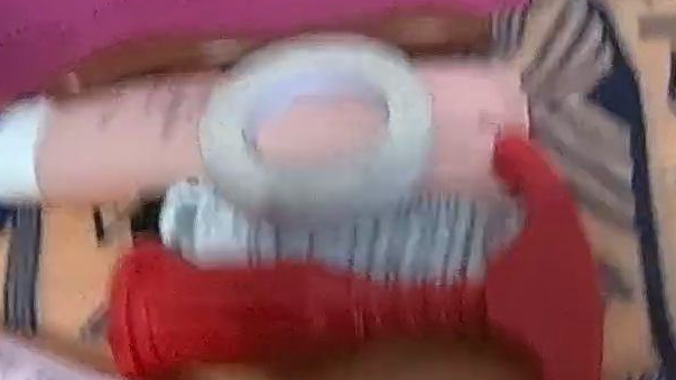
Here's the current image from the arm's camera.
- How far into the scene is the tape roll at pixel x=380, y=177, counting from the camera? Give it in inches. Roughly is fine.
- Estimated at 6 inches.
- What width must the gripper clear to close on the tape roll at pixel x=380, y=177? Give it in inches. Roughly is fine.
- It's about 2 inches across.
